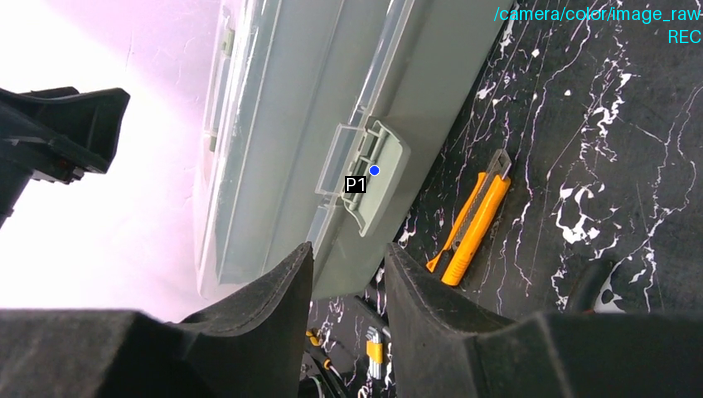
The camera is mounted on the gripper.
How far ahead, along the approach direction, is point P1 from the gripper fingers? About 0.137 m.
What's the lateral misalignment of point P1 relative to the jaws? Right 0.029 m.
